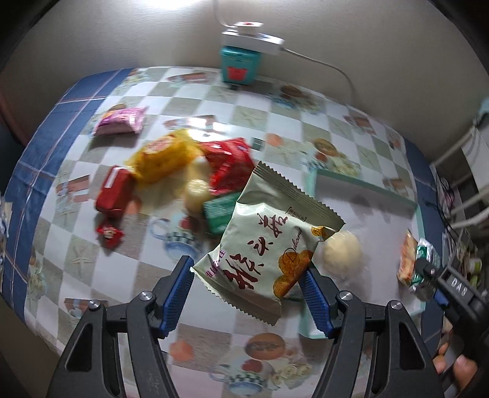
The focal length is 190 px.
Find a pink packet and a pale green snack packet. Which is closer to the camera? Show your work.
Pink packet: at (119, 120), depth ≈ 23.4 cm
Pale green snack packet: at (274, 231), depth ≈ 10.2 cm
Depths: 10.2 < 23.4
Closer to the camera: pale green snack packet
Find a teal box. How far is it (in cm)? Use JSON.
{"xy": [240, 62], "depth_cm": 29.0}
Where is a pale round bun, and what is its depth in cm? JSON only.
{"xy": [342, 250], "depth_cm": 19.8}
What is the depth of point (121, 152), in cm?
25.1
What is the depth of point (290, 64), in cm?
33.4
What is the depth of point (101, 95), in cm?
29.9
